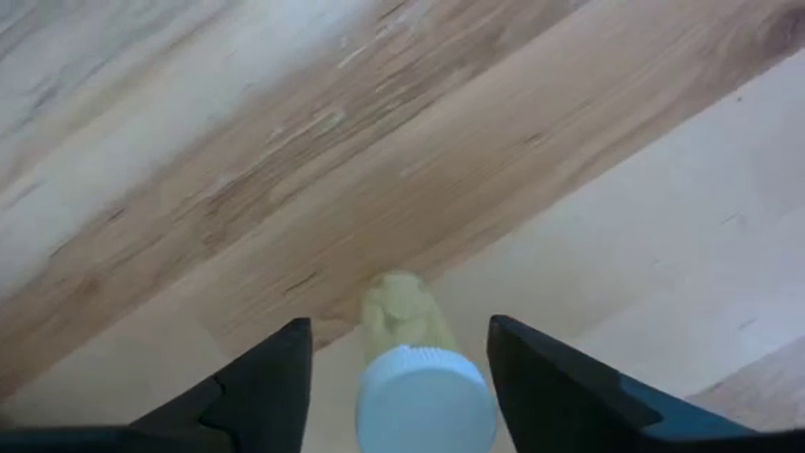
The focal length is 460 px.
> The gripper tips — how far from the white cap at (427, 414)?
28 millimeters
